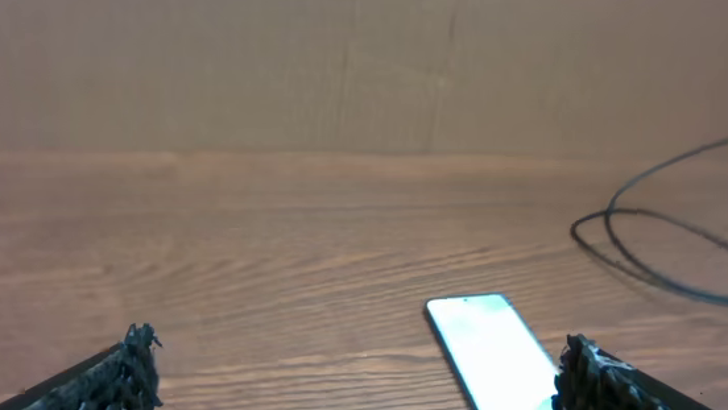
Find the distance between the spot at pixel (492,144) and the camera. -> The spot at pixel (492,144) sits about 69.7 centimeters away.
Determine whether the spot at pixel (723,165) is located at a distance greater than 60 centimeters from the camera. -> yes
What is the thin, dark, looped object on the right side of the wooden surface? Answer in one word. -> Cable
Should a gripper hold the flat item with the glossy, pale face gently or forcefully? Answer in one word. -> Gently
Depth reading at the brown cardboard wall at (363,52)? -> Estimated at 58.1 centimeters.
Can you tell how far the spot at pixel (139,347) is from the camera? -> Maybe 8.8 centimeters.
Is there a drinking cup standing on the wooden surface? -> No
